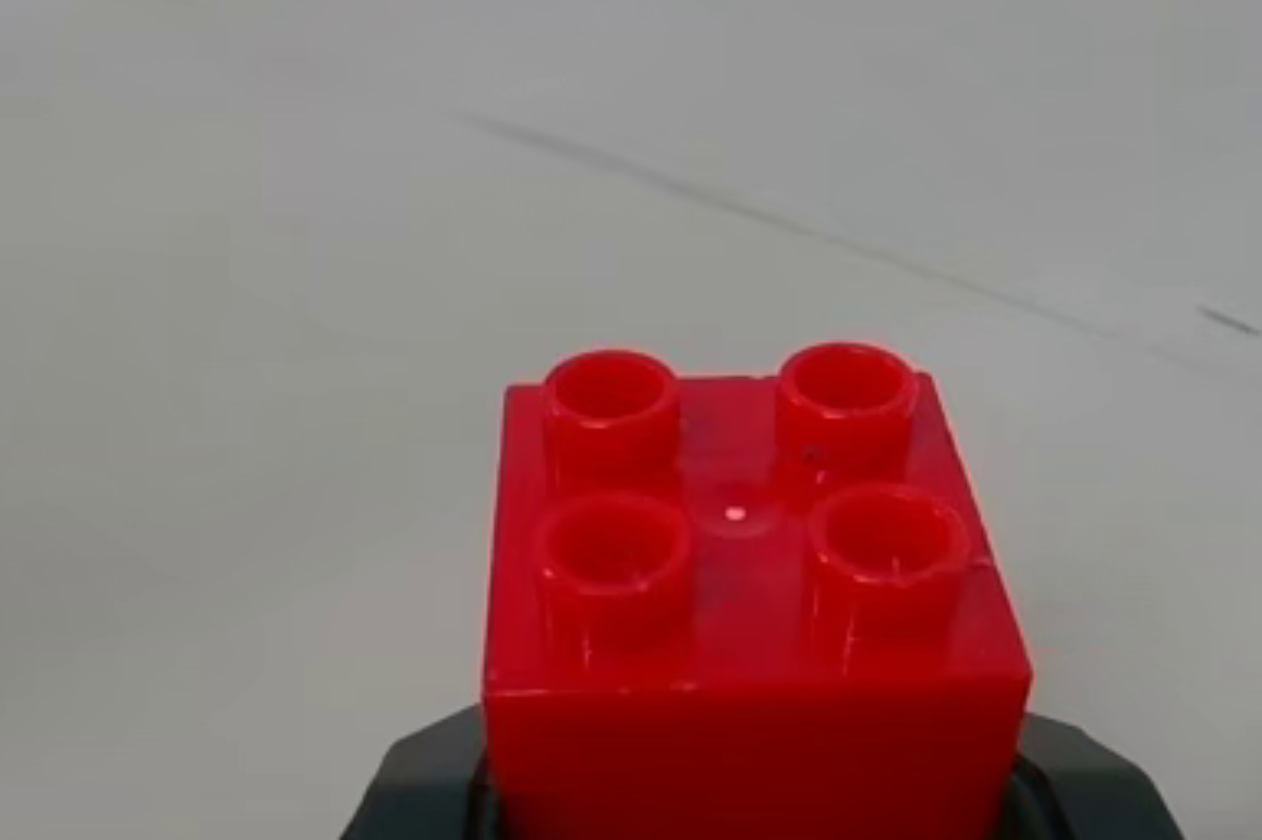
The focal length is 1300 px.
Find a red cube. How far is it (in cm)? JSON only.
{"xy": [760, 674], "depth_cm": 7.1}
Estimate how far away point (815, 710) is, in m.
0.07
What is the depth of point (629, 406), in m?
0.09
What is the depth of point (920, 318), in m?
0.19
